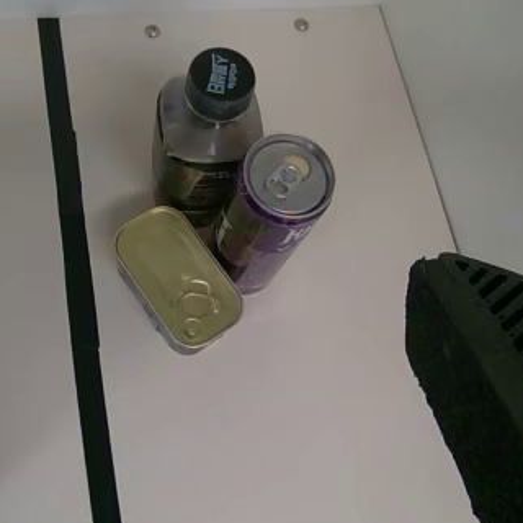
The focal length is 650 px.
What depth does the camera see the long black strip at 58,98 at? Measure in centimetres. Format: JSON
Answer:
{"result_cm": 53.0}
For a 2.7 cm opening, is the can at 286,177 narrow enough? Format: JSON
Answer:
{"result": false}
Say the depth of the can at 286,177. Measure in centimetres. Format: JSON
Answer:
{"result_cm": 36.8}
